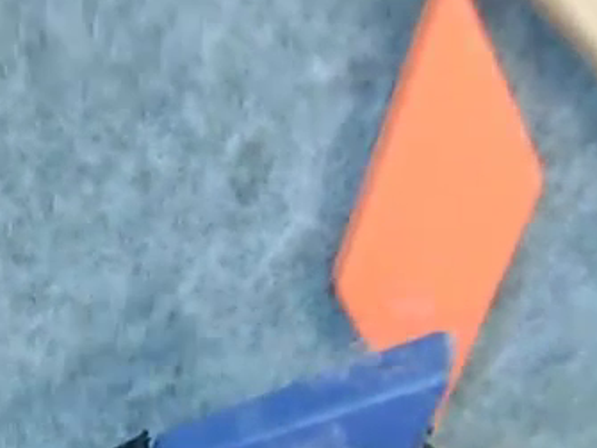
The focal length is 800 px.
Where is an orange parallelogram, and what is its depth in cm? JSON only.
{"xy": [453, 177], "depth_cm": 12.3}
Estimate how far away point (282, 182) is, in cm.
13.1
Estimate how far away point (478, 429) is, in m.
0.15
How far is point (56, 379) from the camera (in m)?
0.15
